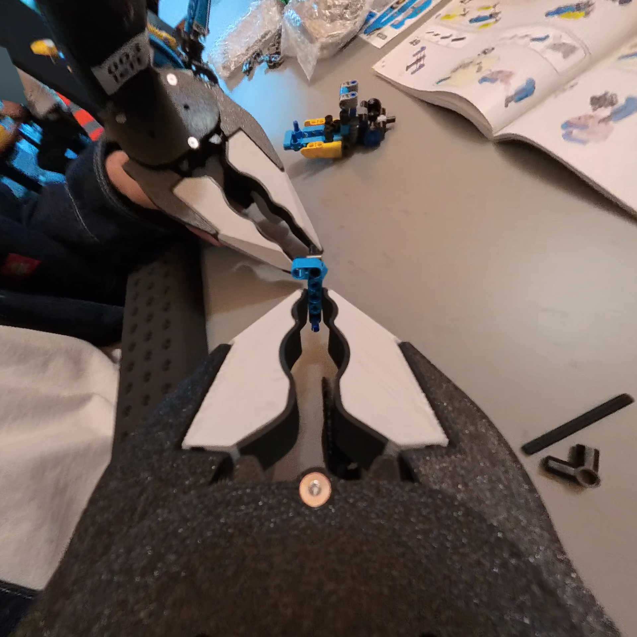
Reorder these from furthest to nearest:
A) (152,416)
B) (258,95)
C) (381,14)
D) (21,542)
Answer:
(258,95) > (381,14) > (21,542) > (152,416)

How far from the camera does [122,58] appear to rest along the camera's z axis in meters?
0.151

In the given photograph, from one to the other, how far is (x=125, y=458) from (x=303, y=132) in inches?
11.62

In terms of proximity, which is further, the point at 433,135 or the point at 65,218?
the point at 65,218

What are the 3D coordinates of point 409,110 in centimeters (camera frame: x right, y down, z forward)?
(8.3, -18.9, 24.3)

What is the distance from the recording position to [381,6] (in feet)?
1.093

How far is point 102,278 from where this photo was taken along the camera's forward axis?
1.098ft

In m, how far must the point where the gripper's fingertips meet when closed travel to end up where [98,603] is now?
0.131

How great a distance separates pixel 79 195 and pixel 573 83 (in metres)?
0.411

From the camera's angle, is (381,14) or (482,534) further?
(381,14)

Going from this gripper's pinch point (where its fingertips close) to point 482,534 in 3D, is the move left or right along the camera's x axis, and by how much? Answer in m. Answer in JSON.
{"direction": "right", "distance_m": 0.029}

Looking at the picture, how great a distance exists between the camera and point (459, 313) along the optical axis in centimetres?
15.9

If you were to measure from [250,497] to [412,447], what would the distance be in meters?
0.037

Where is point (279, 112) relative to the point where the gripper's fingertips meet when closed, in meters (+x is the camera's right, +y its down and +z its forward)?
(-0.050, -0.252, 0.194)

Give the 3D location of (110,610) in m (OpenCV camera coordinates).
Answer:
(-0.030, 0.042, 0.038)

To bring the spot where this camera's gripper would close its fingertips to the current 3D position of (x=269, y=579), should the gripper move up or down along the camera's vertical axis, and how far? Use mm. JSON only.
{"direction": "down", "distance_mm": 55}

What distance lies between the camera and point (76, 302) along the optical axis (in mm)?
314

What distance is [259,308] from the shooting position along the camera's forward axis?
0.763ft

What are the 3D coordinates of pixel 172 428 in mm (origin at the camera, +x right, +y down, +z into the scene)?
(-37, 27, 67)

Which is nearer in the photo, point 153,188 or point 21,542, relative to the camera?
point 153,188

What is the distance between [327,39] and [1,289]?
1.454 ft

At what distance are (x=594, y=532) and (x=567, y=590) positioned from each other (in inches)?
3.99

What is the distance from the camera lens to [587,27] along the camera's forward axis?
0.173 m

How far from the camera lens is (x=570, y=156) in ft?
0.501

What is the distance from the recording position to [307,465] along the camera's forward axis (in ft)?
0.540

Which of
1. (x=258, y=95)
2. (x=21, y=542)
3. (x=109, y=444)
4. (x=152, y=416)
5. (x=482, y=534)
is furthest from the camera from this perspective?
(x=258, y=95)

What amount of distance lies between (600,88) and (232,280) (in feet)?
0.946
